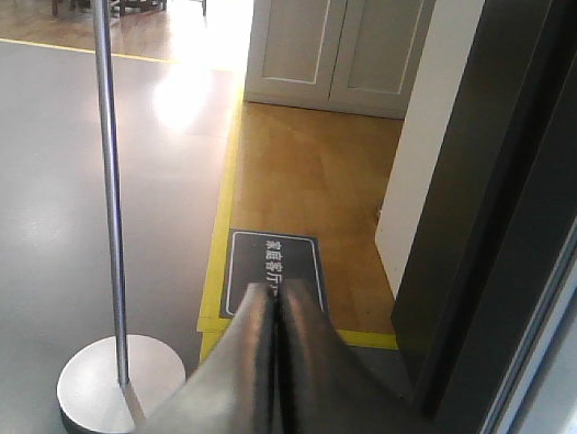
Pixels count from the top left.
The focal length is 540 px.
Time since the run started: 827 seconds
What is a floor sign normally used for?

It is normally used to give people information, such as the name of an area.

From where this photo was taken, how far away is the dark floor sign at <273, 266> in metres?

About 1.71 m.

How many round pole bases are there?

There is one round pole base.

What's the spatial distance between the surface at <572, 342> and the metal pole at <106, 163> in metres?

About 0.77 m.

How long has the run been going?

The run has been going for 827 seconds.

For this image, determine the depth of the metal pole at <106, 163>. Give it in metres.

About 0.93 m.

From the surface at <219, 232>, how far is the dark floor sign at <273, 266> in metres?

About 0.25 m.

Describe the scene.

An indoor space has a smooth grey floor on the left and a wood-look floor on the right, with a yellow border between them. A metal pole on a round base stands at the left, and a dark rectangle with white Chinese characters lies on the wood-look floor. Pale cabinet-like panels are at the back, and a dark vertical panel is on the right.

